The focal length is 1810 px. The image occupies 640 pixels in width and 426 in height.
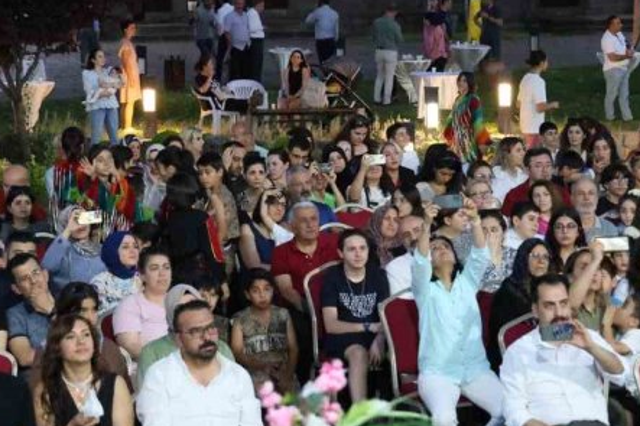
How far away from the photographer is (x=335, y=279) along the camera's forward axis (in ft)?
32.5

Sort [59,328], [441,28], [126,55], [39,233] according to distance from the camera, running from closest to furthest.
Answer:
[59,328], [39,233], [126,55], [441,28]

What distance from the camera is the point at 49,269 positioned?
1026cm

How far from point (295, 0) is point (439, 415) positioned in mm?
34638

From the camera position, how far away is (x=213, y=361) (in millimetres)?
7708

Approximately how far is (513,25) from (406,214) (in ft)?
108

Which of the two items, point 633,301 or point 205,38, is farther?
point 205,38

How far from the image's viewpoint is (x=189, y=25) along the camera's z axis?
41.7 meters

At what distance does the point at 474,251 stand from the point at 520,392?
1.93m

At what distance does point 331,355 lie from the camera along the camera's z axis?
387 inches

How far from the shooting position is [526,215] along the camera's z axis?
1088 cm

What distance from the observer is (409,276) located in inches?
400

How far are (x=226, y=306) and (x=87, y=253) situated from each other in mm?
1081

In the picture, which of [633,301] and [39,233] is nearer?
[633,301]

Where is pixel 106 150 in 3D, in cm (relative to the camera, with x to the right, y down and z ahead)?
(-147, -43, 1242)

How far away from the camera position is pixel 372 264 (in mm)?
10085

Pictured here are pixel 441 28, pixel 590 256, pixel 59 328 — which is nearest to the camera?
pixel 59 328

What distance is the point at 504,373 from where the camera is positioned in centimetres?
844

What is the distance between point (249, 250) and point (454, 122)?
584cm

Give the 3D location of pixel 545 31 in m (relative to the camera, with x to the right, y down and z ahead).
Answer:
(5.35, -4.32, 42.82)

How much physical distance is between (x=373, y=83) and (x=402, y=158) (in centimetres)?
1544

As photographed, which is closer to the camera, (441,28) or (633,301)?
(633,301)

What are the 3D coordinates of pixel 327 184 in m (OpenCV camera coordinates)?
(0.05, -0.21, 13.05)
